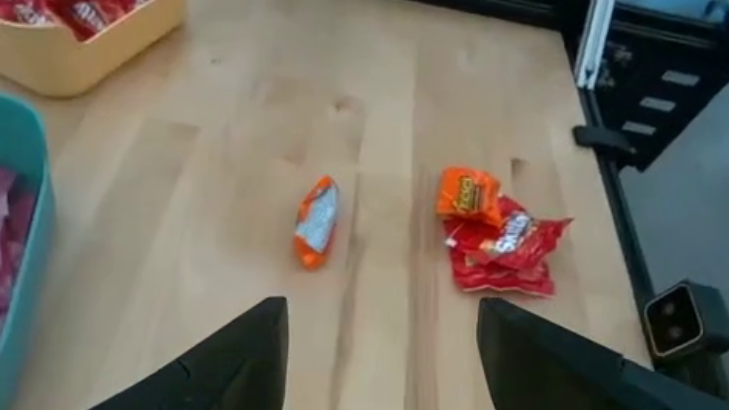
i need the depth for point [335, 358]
0.325 metres.
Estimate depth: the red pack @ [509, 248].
Roughly 0.381 metres from the viewpoint.
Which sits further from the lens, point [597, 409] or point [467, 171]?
My answer is point [467, 171].
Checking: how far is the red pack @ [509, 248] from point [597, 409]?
Close to 0.323 metres.
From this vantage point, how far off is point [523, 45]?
It's 0.628 metres away.
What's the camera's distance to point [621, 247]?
0.438 metres or so.
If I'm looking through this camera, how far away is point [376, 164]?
Point [376, 164] sits about 0.450 metres away.
